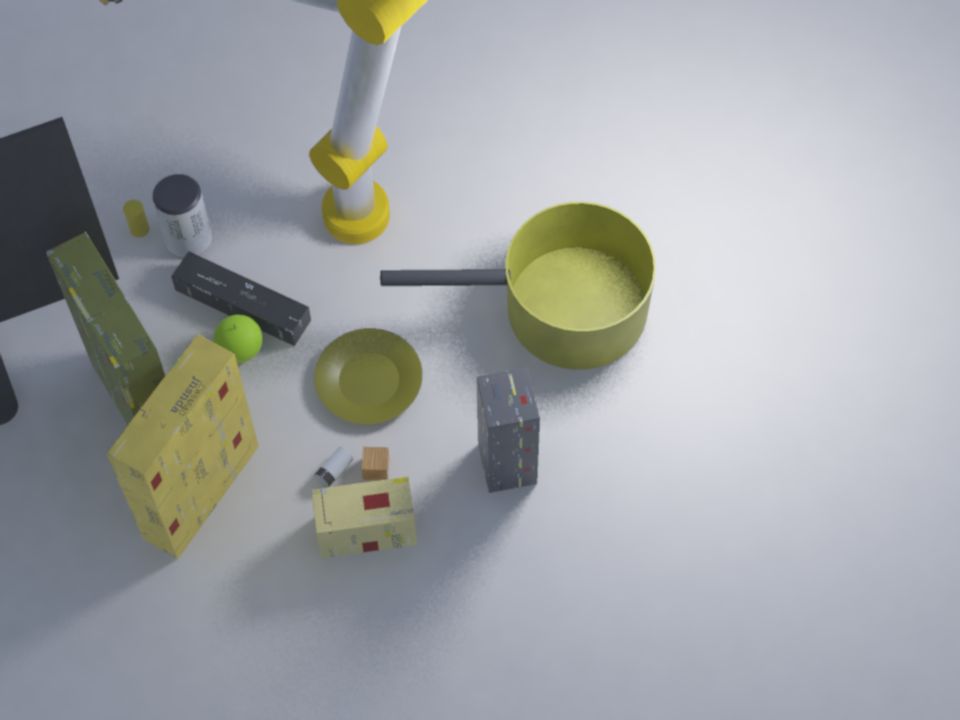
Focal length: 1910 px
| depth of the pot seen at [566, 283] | 8.7 ft |
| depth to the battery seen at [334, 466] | 8.2 ft |
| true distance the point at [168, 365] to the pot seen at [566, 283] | 1.8 ft |
